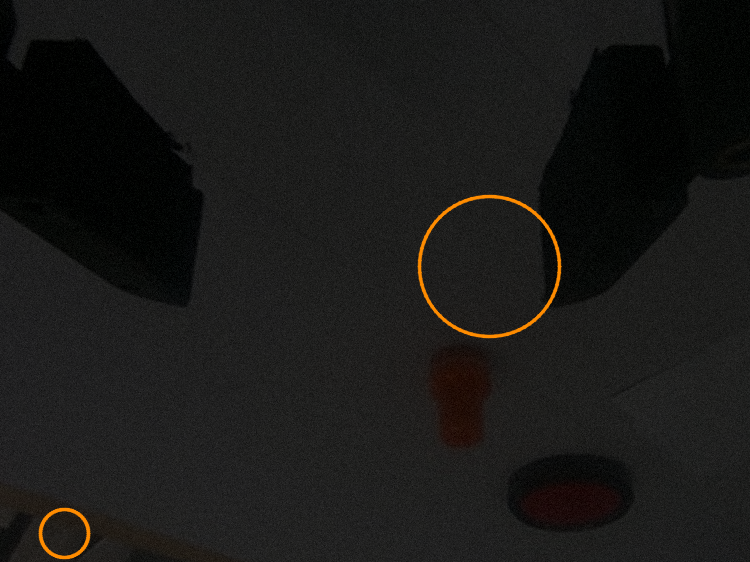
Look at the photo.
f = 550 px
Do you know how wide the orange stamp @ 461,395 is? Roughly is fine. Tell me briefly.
The estimated width of the orange stamp @ 461,395 is 2 cm.
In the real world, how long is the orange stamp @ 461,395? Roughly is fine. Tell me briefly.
The longest visible dimension of the orange stamp @ 461,395 is 4 cm.
